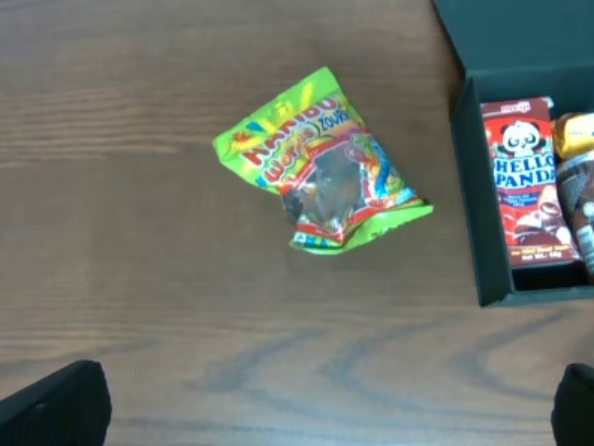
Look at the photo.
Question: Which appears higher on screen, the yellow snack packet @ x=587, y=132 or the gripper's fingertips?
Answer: In the photo, the yellow snack packet @ x=587, y=132 appears higher than the gripper's fingertips.

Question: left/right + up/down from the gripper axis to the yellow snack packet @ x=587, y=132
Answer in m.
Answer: Go 0.215 meters to the right and 0.042 meters down.

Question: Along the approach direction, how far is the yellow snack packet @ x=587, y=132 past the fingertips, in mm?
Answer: Something like 318 millimeters.

